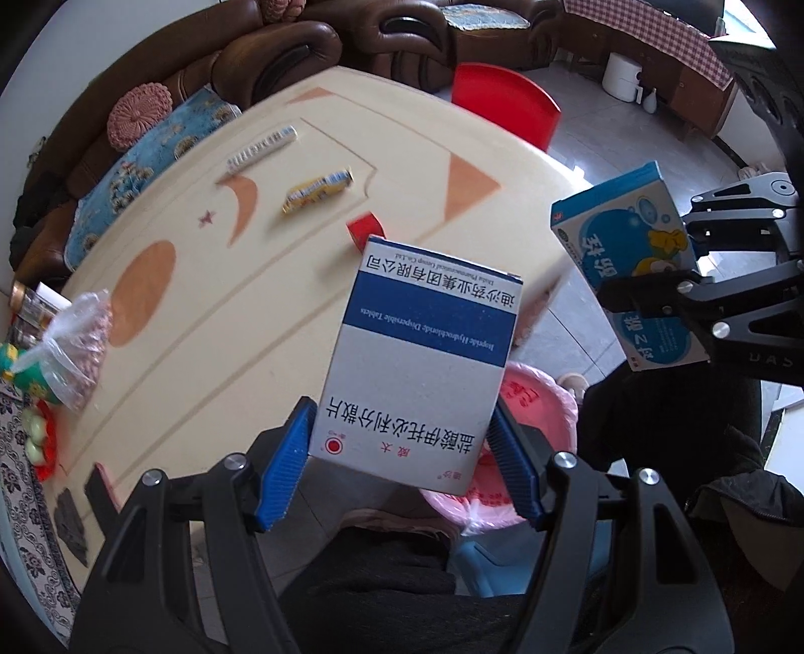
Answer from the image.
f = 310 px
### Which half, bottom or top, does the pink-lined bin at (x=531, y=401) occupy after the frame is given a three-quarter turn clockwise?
top

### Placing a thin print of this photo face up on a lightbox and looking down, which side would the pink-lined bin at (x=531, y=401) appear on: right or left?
right

